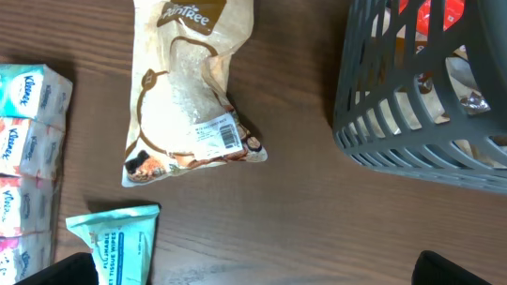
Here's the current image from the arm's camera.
[request] How far is the cream snack bag at (189, 135) from the end effector fingertips? Give it in centimeters. Reply in plain English.
[reply] From the end effector fingertips to the cream snack bag at (189, 135) it is 23 cm.
[request] Compute the distance between the fingertips and the teal wipes packet at (116, 232). Give it in centimeters. Reply in plain English.
[reply] The distance separating the teal wipes packet at (116, 232) from the fingertips is 23 cm.
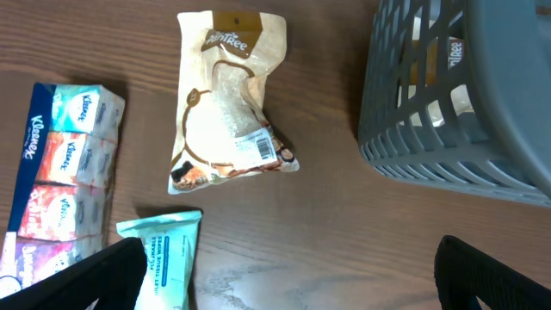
[request] How far is the cream snack bag at (228, 146) from the end effector fingertips? Give it in centimeters. Reply in plain English.
[reply] From the end effector fingertips to the cream snack bag at (228, 146) it is 24 cm.
[request] Compute the distance between the fingertips and the teal wipes packet at (165, 232). Give it in centimeters. Reply in plain English.
[reply] The distance separating the teal wipes packet at (165, 232) from the fingertips is 24 cm.
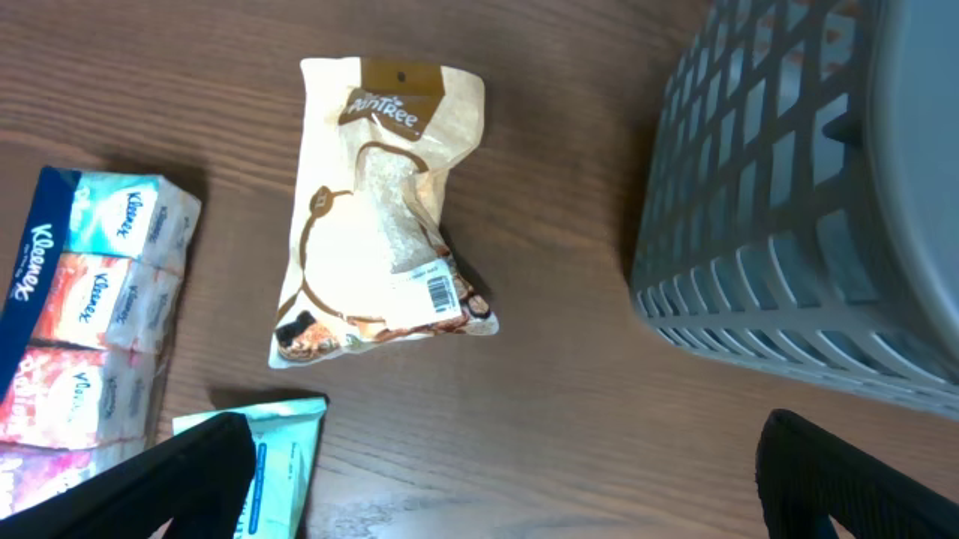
[request] How far is the cream-and-brown snack packet at (378, 291) from the end effector fingertips? Give it in centimeters. Reply in plain English.
[reply] From the end effector fingertips to the cream-and-brown snack packet at (378, 291) it is 24 cm.
[request] Compute the distance between the fingertips and the teal wipes packet at (285, 421). Give it in centimeters. Reply in plain English.
[reply] The distance separating the teal wipes packet at (285, 421) from the fingertips is 26 cm.
